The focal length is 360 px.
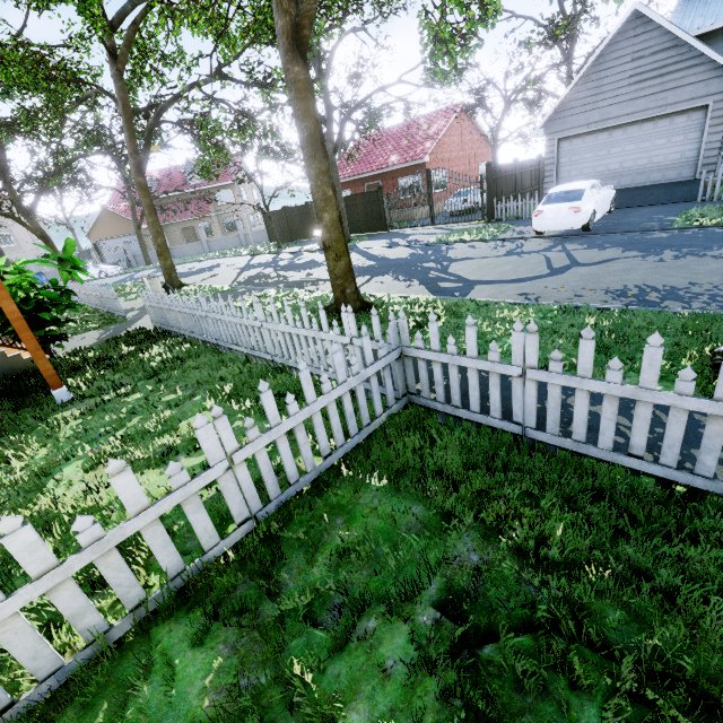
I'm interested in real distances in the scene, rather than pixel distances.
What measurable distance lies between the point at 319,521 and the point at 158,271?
29.8 metres

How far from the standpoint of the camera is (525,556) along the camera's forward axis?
2289mm

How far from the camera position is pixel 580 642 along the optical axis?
1834 millimetres

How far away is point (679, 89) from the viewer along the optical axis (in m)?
13.2

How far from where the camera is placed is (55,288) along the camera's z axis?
734 cm

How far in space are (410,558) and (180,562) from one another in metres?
1.54

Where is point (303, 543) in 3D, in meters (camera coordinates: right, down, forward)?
(-0.43, 1.34, 2.65)

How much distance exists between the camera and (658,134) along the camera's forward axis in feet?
46.4

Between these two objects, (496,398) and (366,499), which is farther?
(496,398)

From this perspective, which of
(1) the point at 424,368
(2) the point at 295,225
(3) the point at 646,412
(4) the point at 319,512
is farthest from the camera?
(2) the point at 295,225

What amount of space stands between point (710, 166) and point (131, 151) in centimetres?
2203

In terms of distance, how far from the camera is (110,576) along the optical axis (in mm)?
2123

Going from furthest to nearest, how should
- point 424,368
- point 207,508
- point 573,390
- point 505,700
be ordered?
point 573,390 → point 424,368 → point 207,508 → point 505,700

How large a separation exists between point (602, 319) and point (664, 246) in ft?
17.1

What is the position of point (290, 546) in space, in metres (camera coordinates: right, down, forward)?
(-0.52, 1.36, 2.65)

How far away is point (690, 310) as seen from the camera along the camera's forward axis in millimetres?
5559

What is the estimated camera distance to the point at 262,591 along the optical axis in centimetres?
238

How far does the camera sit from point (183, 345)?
7832 millimetres

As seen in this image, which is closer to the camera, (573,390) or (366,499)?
(366,499)

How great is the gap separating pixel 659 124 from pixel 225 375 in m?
18.5

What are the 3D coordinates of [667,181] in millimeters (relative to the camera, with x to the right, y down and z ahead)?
(12257, -7227, 14500)

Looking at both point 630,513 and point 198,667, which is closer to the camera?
point 198,667

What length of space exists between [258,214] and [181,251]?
17.9m
